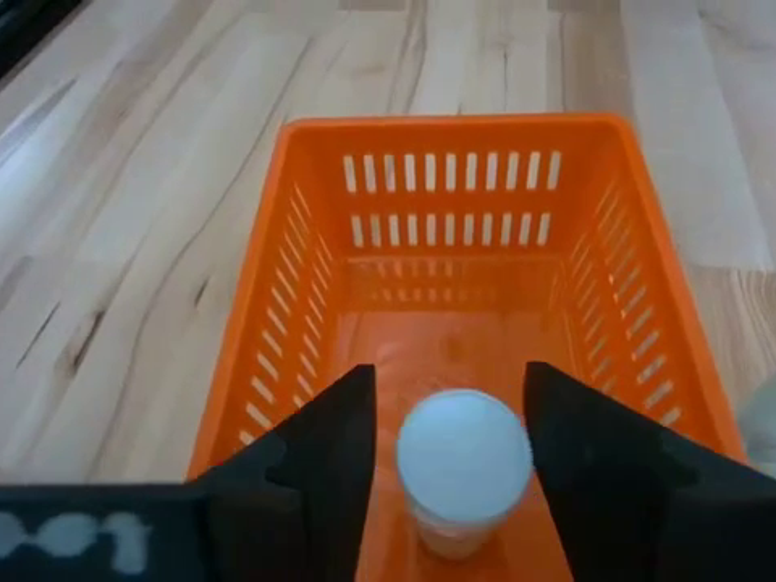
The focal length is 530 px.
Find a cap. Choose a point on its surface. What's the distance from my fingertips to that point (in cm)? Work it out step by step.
Where the fingertips would meet: at (457, 389), depth ≈ 11.0 cm
Cap: at (421, 445), depth ≈ 8.5 cm
Forward = object depth - fingertip depth = 8.5 - 11.0 = -2.5 cm
Right of the fingertips ≈ -0.8 cm
Down from the fingertips ≈ 0.5 cm
Distance = sqrt(forward^2 + right^2 + down^2) = sqrt((-2.5)^2 + (-0.8)^2 + 0.5^2) = 2.7 cm
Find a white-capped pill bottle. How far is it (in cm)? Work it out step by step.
Location: (456, 461)
Edges: (402, 490), (530, 448)
Apparent span = sqrt((530 - 402)^2 + (490 - 448)^2) = 135 px
Real span ≈ 2.1 cm
Distance = focal length * real span / apparent span = 530 * 2.1 / 135 = 8.2 cm
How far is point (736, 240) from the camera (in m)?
0.20
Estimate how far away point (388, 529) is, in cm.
14.6
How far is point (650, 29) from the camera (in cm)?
29.6
